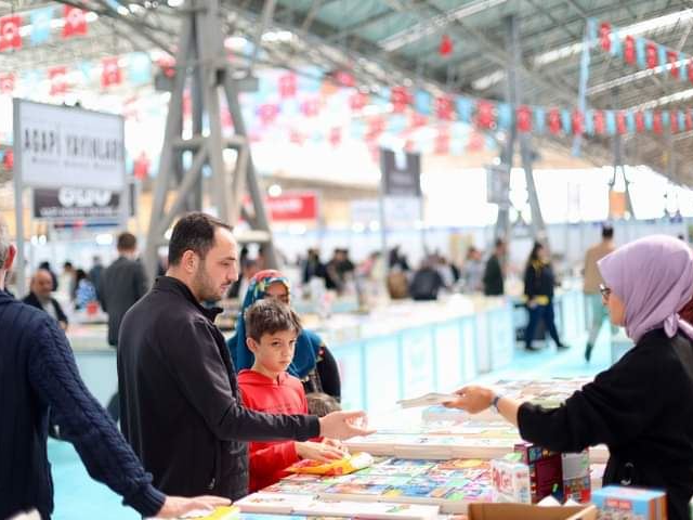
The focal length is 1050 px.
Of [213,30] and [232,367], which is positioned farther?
[213,30]

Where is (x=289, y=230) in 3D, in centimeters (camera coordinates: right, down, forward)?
(-157, -82, 2896)

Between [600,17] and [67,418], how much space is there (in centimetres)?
491

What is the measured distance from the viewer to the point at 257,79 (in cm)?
1012

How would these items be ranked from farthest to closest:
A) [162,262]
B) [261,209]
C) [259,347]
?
1. [162,262]
2. [261,209]
3. [259,347]

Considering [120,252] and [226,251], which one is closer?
[226,251]

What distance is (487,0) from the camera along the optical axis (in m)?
8.47

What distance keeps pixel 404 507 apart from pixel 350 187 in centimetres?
4233

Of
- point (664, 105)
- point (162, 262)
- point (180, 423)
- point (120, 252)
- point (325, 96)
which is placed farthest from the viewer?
point (325, 96)

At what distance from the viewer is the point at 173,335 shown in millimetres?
2809

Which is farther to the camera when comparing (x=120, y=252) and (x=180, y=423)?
(x=120, y=252)

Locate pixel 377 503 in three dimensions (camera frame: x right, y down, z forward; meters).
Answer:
(0.07, 0.59, 2.54)

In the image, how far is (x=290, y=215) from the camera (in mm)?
28991

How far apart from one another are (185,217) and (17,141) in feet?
13.2

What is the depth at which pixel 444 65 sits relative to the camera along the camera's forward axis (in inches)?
681

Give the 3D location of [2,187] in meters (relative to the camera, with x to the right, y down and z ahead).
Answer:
(-2.34, -0.49, 7.14)

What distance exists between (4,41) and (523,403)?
249 inches

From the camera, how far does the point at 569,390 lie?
376 cm

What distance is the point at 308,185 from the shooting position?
4185cm

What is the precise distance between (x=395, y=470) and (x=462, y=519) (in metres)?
0.60

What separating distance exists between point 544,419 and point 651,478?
26cm

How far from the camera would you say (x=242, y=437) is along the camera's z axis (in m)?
2.81

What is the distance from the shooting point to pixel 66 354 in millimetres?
2538
